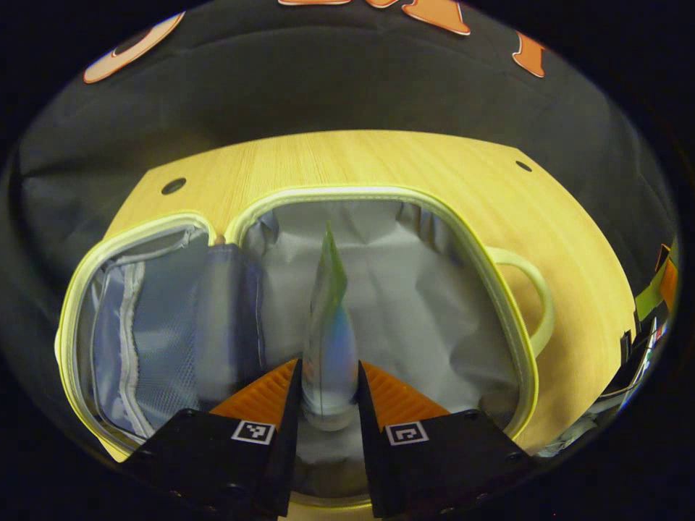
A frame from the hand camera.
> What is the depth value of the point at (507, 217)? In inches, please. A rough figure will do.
13in
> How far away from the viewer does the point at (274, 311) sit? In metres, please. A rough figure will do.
0.20m
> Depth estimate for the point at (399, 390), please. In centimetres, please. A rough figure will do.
10cm
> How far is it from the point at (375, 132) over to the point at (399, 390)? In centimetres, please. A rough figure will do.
56cm
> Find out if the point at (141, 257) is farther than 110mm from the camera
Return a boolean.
true
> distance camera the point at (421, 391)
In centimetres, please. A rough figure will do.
16cm
